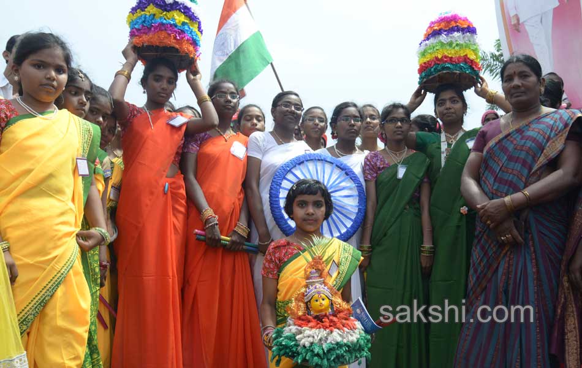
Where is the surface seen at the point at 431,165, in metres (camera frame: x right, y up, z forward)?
(1.40, 0.19, 5.45)

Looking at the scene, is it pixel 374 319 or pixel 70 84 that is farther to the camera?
pixel 374 319

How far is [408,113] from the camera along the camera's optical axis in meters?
5.74

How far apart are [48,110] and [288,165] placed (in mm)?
2047

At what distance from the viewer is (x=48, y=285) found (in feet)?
10.7

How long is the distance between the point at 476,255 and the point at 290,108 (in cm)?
231

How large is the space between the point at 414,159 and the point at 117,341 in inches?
126

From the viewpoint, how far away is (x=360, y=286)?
529cm

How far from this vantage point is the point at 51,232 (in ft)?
10.9

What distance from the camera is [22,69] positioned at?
3.50 meters

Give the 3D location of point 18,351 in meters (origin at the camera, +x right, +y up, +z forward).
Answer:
(-1.48, -0.90, 2.96)

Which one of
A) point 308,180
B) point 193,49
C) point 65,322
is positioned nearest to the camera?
point 65,322

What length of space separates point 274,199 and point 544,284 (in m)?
2.22

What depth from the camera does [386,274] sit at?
5.13 meters

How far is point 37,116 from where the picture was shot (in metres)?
3.54

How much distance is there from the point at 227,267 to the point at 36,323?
1.81m

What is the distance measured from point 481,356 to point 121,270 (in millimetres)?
2914

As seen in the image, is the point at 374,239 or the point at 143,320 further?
the point at 374,239

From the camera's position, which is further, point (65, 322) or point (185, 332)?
point (185, 332)

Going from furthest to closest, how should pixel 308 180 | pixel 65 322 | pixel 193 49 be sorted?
1. pixel 193 49
2. pixel 308 180
3. pixel 65 322

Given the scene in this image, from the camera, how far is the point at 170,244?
4508 millimetres

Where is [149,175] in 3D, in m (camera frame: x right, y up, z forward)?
(-1.19, 0.07, 4.60)

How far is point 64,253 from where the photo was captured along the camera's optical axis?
337cm
